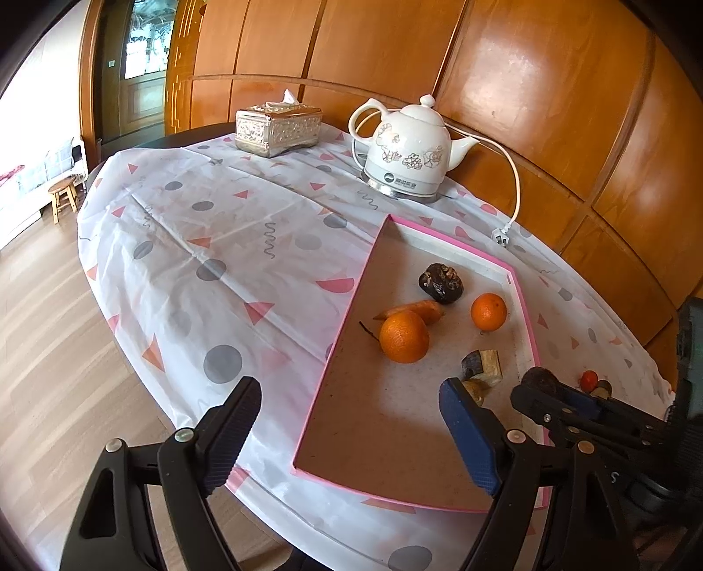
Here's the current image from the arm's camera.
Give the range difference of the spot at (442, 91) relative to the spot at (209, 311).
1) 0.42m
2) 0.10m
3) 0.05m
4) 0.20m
4
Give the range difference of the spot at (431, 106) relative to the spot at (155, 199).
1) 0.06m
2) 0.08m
1
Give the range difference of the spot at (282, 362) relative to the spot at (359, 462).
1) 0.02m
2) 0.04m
2
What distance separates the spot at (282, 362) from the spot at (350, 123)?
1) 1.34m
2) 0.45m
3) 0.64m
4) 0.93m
2
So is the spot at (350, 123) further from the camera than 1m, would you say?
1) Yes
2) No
2
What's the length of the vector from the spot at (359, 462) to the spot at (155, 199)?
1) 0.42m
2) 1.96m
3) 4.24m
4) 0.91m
1
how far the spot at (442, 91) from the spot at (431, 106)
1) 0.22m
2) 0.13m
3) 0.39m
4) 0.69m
2
